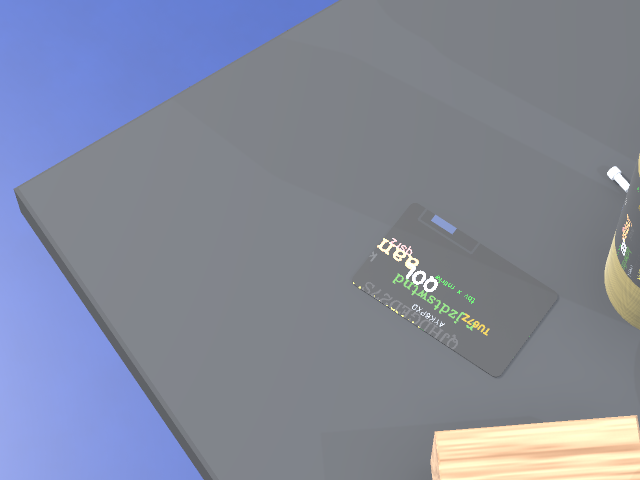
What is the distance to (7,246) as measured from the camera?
1.723 metres

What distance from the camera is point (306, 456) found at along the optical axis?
0.909 m

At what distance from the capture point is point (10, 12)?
1827mm

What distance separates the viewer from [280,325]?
0.938m

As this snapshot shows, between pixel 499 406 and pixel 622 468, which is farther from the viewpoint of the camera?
pixel 499 406

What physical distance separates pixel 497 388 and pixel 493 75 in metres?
0.170

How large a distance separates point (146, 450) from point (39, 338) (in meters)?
0.140

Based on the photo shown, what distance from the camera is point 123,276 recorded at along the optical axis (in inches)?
37.37

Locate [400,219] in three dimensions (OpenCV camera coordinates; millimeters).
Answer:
(39, -10, 961)

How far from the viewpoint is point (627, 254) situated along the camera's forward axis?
89.2 centimetres

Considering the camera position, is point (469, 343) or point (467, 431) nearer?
point (467, 431)

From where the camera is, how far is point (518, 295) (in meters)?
0.943

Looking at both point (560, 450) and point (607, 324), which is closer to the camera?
point (560, 450)

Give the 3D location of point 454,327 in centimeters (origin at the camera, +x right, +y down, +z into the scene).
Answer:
(6.4, 4.2, 93.6)

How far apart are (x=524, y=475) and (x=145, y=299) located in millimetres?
207

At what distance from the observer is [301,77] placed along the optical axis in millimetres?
997

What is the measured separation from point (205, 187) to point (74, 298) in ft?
2.467
